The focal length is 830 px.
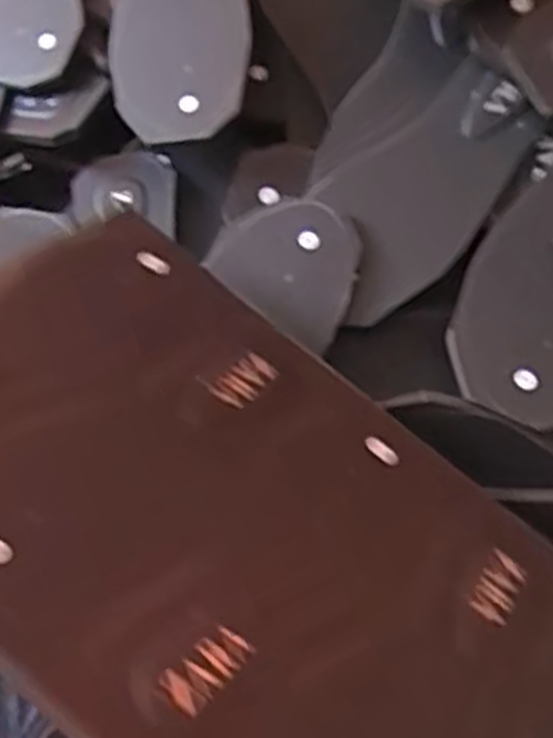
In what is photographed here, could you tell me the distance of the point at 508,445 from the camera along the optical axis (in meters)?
0.60

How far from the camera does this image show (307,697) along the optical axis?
0.35 metres

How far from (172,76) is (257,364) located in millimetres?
236

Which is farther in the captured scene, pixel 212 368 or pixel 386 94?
pixel 386 94

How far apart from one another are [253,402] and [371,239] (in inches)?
6.82

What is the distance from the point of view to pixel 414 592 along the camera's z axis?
16.06 inches

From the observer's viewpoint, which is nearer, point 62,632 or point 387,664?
point 62,632

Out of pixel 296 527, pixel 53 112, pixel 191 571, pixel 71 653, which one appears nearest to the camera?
pixel 71 653

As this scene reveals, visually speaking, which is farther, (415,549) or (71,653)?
(415,549)

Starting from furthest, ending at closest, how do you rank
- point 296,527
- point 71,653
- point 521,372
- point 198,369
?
1. point 521,372
2. point 198,369
3. point 296,527
4. point 71,653

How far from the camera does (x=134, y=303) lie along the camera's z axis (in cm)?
46.7

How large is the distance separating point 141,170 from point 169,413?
288mm

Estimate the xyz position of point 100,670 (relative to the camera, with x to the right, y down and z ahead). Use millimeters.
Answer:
(-69, 119, 315)

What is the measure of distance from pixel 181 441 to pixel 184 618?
0.10m

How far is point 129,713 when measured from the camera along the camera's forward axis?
30.6cm

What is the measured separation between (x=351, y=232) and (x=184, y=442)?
8.58 inches

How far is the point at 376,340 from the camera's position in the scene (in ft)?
1.83

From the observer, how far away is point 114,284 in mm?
466

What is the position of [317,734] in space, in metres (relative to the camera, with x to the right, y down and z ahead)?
(0.017, 0.152, 0.338)

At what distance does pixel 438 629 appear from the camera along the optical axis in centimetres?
40.1

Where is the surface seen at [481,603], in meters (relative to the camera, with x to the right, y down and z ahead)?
(0.102, 0.118, 0.421)

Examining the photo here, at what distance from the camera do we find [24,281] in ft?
1.45

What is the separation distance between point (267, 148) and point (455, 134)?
0.12 meters
